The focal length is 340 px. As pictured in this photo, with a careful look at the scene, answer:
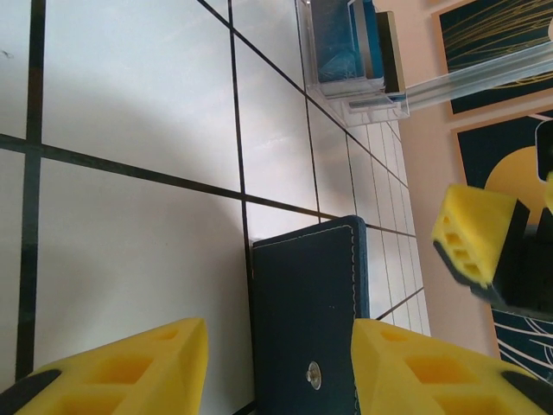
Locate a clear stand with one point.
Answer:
[371,104]

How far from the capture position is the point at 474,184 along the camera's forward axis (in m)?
0.707

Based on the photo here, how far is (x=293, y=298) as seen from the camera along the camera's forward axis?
136 mm

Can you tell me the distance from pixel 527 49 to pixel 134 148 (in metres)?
0.812

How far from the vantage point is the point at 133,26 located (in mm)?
132

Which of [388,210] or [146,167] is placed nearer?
[146,167]

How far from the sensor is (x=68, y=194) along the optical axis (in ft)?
0.329

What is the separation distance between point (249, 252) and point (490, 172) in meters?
0.701

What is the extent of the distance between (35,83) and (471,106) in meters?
0.820

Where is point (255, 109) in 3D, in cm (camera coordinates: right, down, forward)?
(-1.2, -6.0, 20.5)

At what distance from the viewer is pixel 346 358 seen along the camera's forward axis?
0.106 metres

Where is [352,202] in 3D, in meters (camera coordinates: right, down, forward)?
(0.078, -0.007, 0.344)

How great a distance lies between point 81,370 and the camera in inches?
2.53

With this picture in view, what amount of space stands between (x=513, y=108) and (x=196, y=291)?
2.611 feet

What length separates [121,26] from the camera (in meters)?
0.127

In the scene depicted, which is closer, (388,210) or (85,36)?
(85,36)

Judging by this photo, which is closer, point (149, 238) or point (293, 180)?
point (149, 238)

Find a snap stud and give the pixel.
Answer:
(314, 375)

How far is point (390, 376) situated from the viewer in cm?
6.4

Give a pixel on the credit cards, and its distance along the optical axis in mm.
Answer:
(380, 47), 307 mm
